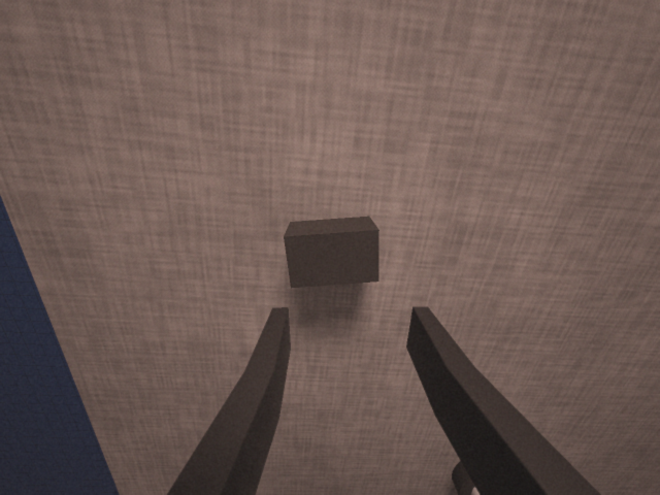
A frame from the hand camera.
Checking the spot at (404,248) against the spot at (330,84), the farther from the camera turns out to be the spot at (404,248).
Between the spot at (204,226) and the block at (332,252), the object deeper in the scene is the spot at (204,226).
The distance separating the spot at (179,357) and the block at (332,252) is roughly 177 mm.
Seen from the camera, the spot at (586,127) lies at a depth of 159 mm.
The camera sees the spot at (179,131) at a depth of 152 mm.
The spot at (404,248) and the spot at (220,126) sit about 149 mm from each other.
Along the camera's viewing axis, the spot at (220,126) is 152 mm out.
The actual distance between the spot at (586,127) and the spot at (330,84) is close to 166 mm.
